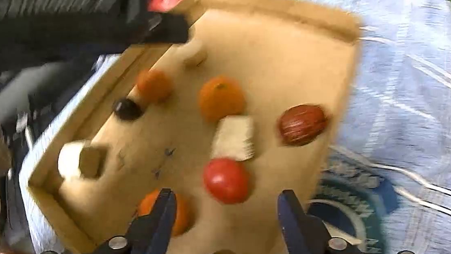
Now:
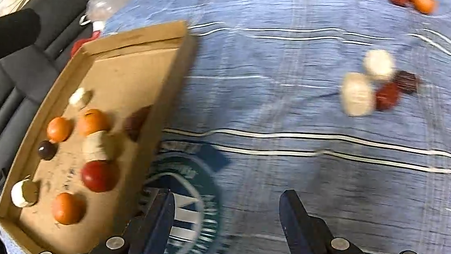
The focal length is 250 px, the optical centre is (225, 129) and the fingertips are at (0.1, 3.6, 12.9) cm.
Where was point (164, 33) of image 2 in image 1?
[326, 18]
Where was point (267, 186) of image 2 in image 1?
[425, 240]
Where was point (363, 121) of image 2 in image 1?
out of view
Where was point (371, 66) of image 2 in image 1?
out of view
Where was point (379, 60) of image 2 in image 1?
out of view
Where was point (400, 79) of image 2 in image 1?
out of view
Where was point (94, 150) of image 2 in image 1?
[239, 144]
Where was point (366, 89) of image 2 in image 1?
out of view
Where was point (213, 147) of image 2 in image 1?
[391, 186]
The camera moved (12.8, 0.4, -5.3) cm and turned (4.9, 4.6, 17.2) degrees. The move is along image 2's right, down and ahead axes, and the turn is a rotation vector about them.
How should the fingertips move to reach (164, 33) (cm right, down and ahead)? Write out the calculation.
In image 1: (326, 18)
Lens distortion: too large to triangulate
Estimated depth ≈ 29.7 cm
Right of the camera ≈ -7.7 cm
Down from the camera ≈ -12.2 cm
From the fingertips = (right, down, depth) - fingertips = (-7.7, -12.2, 29.7) - (0.1, 3.6, 12.9) = (-7.8, -15.8, 16.8) cm
Would the fingertips close on that exact spot? no
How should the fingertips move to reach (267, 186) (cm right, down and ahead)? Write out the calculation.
In image 1: (425, 240)
Lens distortion: too large to triangulate
Estimated depth ≈ 18.8 cm
Right of the camera = (x - centre x) · depth / focal length = (267 - 225) · 18.8 / 250 = 3.2 cm
Down from the camera = (y - centre y) · depth / focal length = (186 - 129) · 18.8 / 250 = 4.3 cm
From the fingertips = (right, down, depth) - fingertips = (3.2, 4.3, 18.8) - (0.1, 3.6, 12.9) = (3.1, 0.7, 5.9) cm
Would the fingertips close on that exact spot? no
